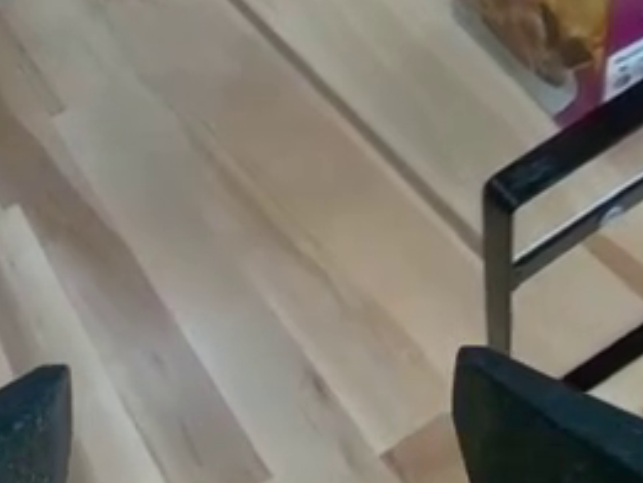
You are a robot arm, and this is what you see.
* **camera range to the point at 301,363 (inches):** 15.1
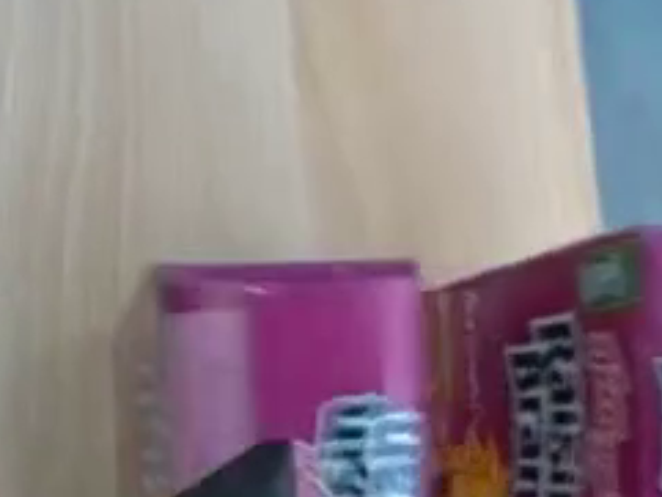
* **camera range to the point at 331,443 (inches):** 6.9
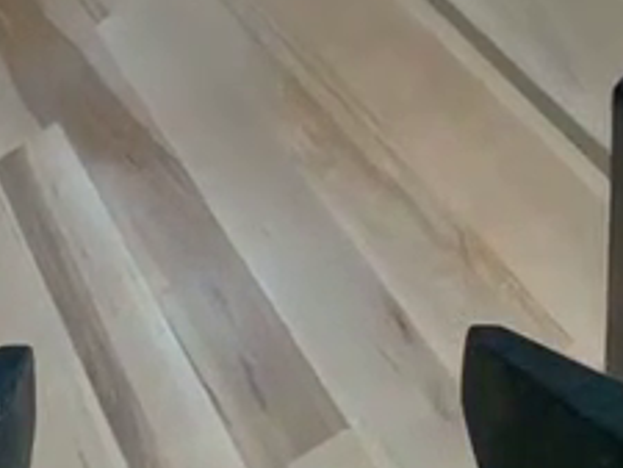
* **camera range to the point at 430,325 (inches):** 14.8
